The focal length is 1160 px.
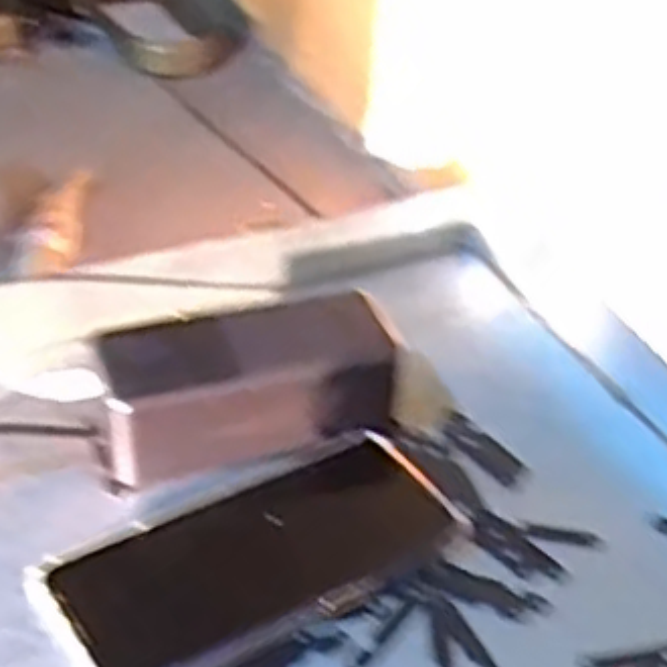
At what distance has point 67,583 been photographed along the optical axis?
0.45 meters

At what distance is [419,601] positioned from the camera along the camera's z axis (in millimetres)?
457

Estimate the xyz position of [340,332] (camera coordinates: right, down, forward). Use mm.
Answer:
(3, 0, 498)

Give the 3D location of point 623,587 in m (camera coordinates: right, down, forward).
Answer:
(0.120, 0.105, 0.465)

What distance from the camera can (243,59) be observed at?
2.47 meters

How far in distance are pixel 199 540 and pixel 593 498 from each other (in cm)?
17.4

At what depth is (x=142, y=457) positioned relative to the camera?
1.628 feet

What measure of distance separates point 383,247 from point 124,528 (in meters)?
0.23

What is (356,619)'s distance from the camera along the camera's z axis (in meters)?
0.45

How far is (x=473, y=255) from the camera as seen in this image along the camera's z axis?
659 millimetres

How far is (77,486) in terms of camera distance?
50.2 cm

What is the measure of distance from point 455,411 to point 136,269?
0.17 metres

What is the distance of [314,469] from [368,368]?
0.166ft

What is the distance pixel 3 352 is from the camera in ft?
1.85

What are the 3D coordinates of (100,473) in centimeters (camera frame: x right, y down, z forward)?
(-10.1, 6.2, 50.8)

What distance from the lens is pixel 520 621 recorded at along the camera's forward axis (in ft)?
1.48
